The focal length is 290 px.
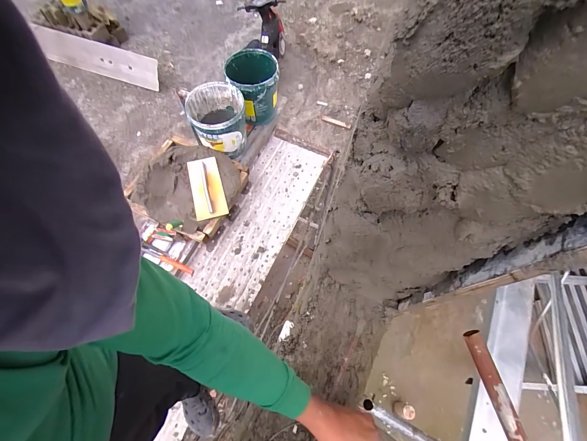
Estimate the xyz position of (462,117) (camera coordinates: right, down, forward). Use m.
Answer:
(0.121, -0.074, 0.210)

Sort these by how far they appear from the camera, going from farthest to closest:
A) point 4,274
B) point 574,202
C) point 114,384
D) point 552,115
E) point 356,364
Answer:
point 356,364
point 114,384
point 574,202
point 552,115
point 4,274

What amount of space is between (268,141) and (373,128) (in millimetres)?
1653

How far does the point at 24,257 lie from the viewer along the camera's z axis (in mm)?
160

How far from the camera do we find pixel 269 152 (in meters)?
1.84

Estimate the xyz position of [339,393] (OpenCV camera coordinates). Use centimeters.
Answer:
(8.9, 33.4, 56.6)

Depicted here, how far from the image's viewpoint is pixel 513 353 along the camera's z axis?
3.720ft

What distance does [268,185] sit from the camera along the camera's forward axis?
1758mm

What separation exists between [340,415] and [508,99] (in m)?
0.49

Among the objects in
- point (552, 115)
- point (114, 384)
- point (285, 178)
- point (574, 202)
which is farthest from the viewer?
point (285, 178)

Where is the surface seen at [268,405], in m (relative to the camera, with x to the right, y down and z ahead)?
(-0.039, 0.282, 0.449)

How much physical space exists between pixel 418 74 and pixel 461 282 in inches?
12.40

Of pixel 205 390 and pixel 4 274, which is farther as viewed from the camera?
pixel 205 390

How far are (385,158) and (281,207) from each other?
1406mm

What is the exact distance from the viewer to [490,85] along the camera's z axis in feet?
0.62

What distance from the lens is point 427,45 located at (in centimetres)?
18.1

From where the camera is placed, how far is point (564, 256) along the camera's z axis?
24.9 centimetres

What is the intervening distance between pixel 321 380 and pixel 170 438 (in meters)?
1.04

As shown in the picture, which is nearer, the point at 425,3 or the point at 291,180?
the point at 425,3

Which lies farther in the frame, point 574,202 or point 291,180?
point 291,180

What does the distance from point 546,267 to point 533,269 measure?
0.61 inches

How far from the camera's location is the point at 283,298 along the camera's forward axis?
9.337 ft

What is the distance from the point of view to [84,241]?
171 mm
